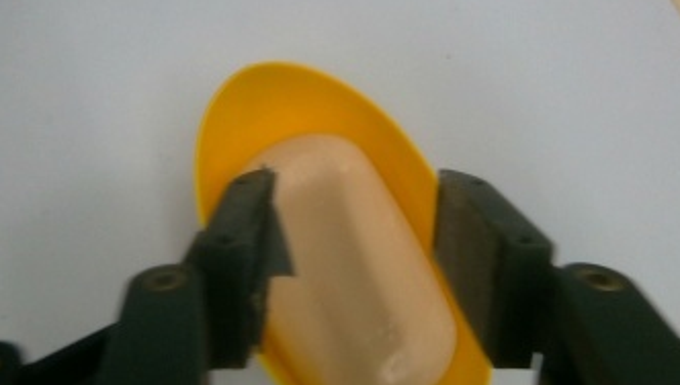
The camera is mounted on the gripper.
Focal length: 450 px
The peach soap bar at (363, 275) is at a depth of 167 mm.
The camera sees the spot at pixel (363, 371) at a depth of 154 mm.
From the camera's viewpoint, the farther of the spot at pixel (668, 154) and the spot at pixel (1, 318) is the spot at pixel (668, 154).
Of the spot at pixel (541, 259) and the spot at pixel (627, 234), nearest the camera position is the spot at pixel (541, 259).
Of the spot at pixel (678, 369) and the spot at pixel (154, 257), the camera is closer to the spot at pixel (678, 369).
In the real scene, the spot at pixel (678, 369) and the peach soap bar at (363, 275) are separated by 116 mm, point to point.
